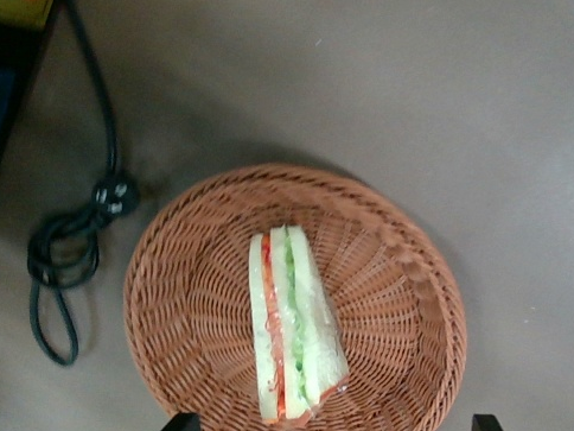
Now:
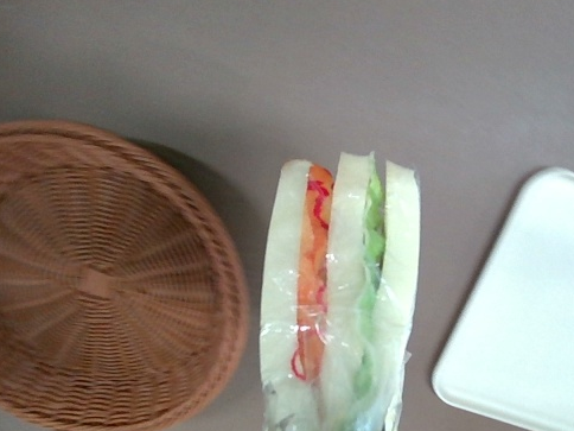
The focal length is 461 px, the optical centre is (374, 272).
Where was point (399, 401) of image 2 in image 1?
moved
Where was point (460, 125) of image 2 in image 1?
out of view
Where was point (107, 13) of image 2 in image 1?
[417, 76]
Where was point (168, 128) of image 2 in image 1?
[428, 200]
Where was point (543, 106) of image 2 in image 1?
out of view
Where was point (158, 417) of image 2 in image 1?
out of view
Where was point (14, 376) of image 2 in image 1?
[187, 386]
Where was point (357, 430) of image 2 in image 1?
moved
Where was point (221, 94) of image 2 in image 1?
[495, 183]
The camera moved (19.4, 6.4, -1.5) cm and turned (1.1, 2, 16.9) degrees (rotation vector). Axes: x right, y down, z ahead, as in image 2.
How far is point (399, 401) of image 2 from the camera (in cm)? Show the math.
In image 1: it moved, so can't triangulate
Depth: about 13.4 cm
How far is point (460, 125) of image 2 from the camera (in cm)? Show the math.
In image 1: out of view, so can't triangulate
Depth: about 41.0 cm
